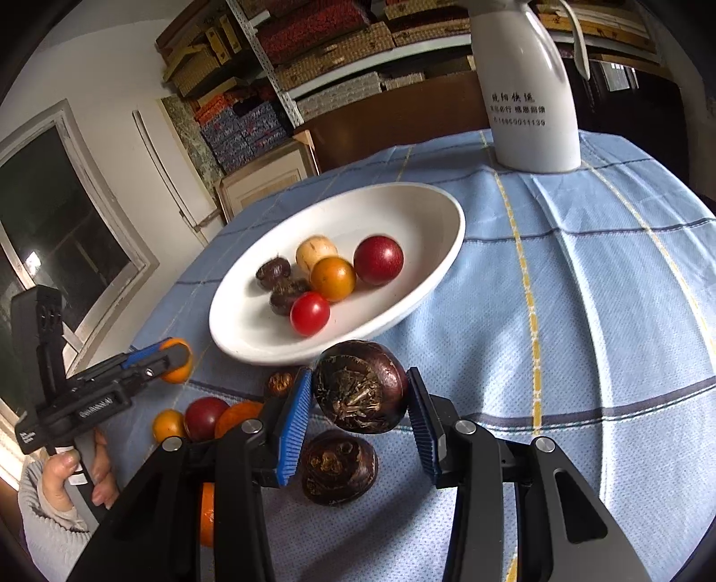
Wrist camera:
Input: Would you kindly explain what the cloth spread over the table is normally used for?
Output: It is normally used to cover and protect a table.
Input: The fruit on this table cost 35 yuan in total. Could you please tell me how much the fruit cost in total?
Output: The fruit cost 35 yuan in total.
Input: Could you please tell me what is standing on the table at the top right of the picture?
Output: A white jug
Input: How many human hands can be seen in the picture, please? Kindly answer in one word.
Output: One
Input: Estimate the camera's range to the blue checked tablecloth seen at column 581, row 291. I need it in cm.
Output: Roughly 14.6 centimetres
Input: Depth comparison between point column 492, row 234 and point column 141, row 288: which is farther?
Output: Point column 141, row 288
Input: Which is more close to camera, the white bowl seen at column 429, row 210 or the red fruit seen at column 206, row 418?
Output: The red fruit
